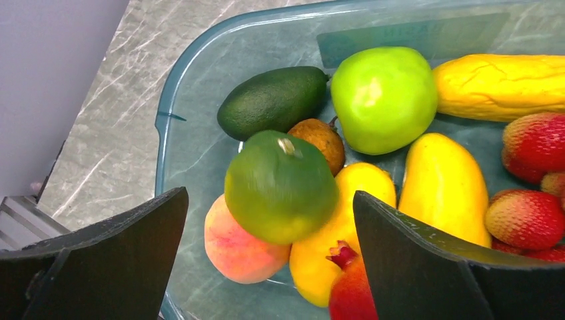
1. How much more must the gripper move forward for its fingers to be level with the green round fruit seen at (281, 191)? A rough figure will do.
About 1 centimeter
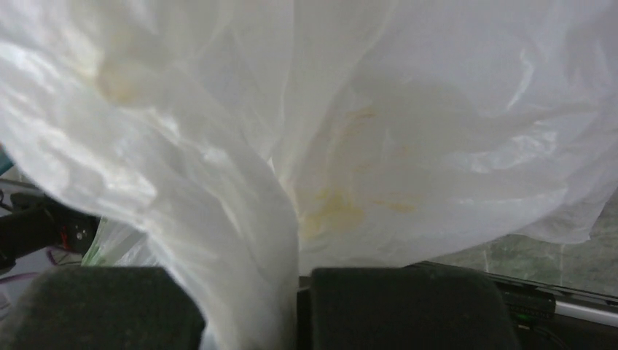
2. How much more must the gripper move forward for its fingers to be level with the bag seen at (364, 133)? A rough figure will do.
About 10 centimeters
